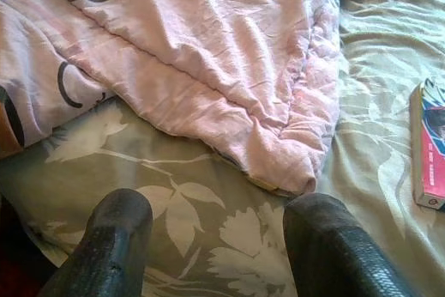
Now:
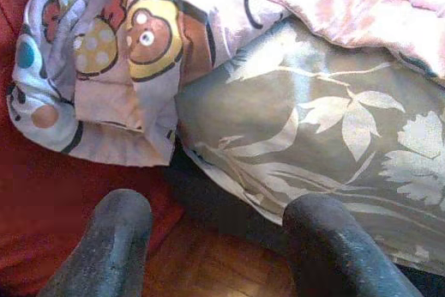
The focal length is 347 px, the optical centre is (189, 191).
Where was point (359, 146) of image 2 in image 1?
[184, 241]
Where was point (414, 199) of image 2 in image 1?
[245, 294]
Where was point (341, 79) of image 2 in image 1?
[165, 168]
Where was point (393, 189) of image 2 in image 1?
[225, 284]
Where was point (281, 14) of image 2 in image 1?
[103, 93]
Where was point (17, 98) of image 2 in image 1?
out of view
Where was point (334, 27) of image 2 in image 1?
[158, 113]
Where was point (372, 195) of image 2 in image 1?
[206, 289]
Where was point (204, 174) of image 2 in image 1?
[44, 255]
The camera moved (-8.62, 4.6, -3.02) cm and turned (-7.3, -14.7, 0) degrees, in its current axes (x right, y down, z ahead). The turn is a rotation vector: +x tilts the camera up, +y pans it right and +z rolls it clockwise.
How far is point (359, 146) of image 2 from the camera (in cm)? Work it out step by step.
In image 1: (184, 241)
Lens distortion: small
Without the rotation = (184, 241) rotated by (7.3, 14.7, 0) degrees = (274, 197)
Disparity in x = 274 − 359 = -85 px
Pixels from centre = 274 − 189 = 85 px
Depth = (focal length × move right − pixels from centre × move ahead) ÷ disparity = (347 × (-8.62) − 85 × (-3.02)) ÷ (-85) = (-2991.14 − (-256.7)) ÷ (-85) = -2734.44 ÷ (-85) = 32.2 cm
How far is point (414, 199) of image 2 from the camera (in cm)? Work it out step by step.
In image 1: (245, 294)
Lens distortion: too large to triangulate
Estimated depth ≈ 32.0 cm
